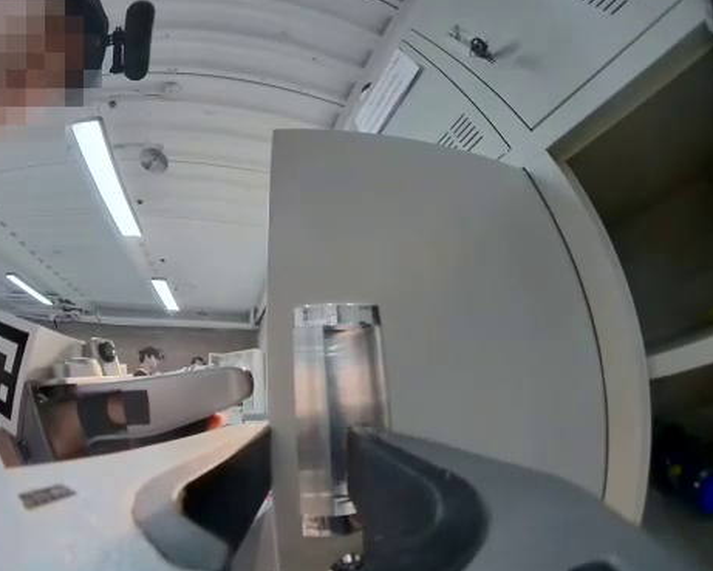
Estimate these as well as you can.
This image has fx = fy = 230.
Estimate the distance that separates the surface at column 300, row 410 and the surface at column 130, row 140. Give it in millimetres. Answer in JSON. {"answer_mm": 2205}
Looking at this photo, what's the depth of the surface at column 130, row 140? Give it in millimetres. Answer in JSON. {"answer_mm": 1103}
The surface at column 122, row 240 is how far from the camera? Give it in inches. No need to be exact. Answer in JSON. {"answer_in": 73}
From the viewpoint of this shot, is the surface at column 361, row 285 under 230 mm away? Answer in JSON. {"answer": true}
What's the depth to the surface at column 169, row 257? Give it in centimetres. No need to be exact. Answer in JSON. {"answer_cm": 247}
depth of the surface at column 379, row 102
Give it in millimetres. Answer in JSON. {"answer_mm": 470}
